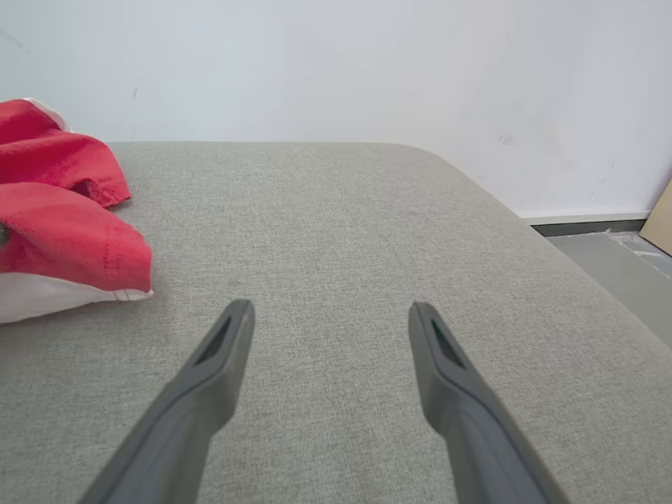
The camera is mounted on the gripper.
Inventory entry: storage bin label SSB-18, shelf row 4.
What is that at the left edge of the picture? It is a piece of red and white cloth, probably a garment.
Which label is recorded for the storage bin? The storage bin label is SSB-18.
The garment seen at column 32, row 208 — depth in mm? 188 millimeters
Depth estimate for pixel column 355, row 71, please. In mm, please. 678 millimeters
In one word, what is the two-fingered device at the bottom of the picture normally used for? Gripping
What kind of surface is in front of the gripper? It is a flat surface covered in grey, fabric-like material.
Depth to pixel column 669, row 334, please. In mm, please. 746 millimeters
